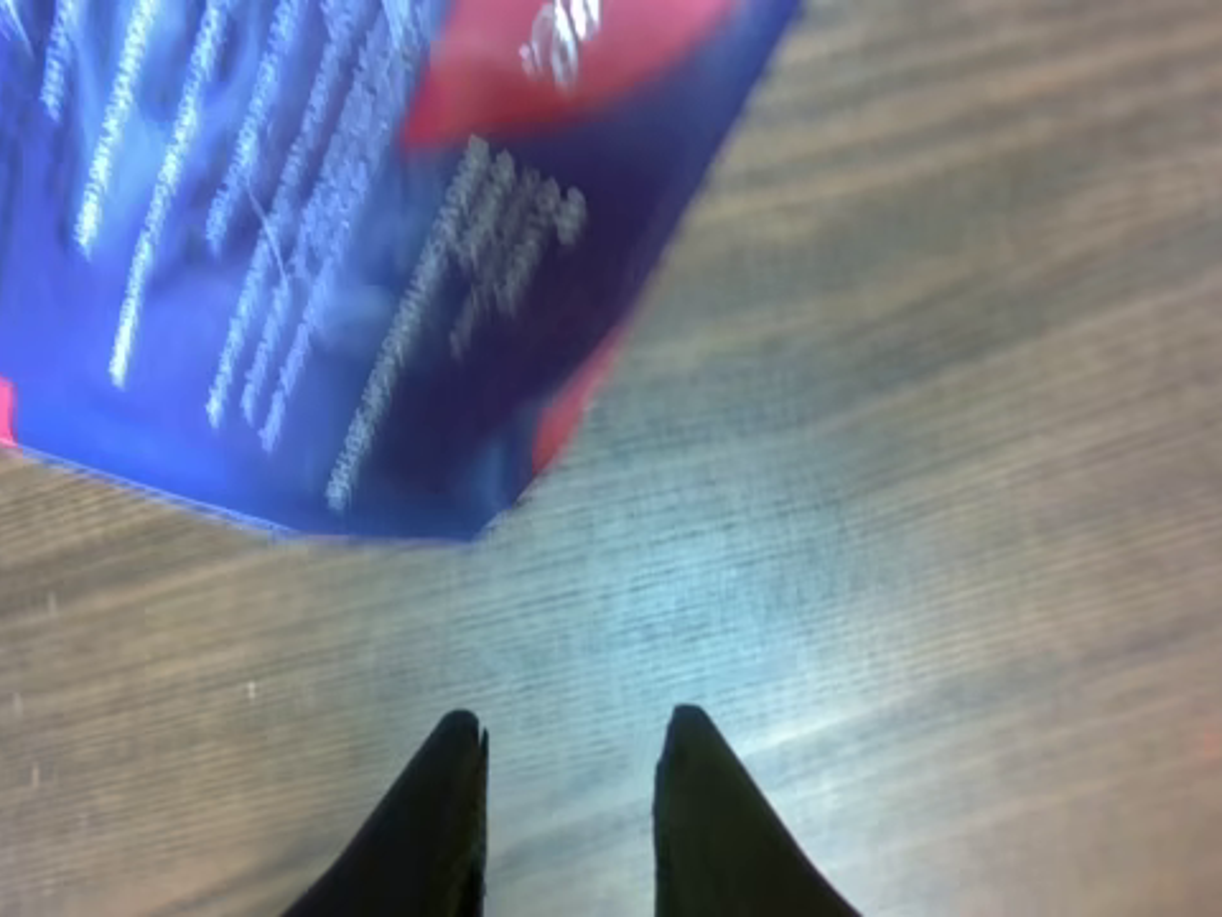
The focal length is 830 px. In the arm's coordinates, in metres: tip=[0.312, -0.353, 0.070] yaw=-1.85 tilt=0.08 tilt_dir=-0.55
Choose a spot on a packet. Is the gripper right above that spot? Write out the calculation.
Packet: pixel (227, 243)
Spot straight below the gripper: (543, 489)
Offset right in the image ~ -0.035 m
Offset up in the image ~ 0.054 m
Image right, in the arm's axes = (cos(yaw), sin(yaw)) = (cos(-1.85), sin(-1.85)) = (-0.276, -0.961)
Image up, in the arm's axes = (-sin(yaw), cos(yaw)) = (0.961, -0.276)
Move = offset right * image right + offset up * image up = -0.035 * (-0.276, -0.961) + 0.054 * (0.961, -0.276) = (0.062, 0.019) m
Target = tip + move = (0.312, -0.353) + (0.062, 0.019) = (0.374, -0.334) m
Distance to move = sqrt(0.062**2 + 0.019**2) = 0.065 m
Lined up (within 0.02 m)? 0.065 >= 0.02, so no
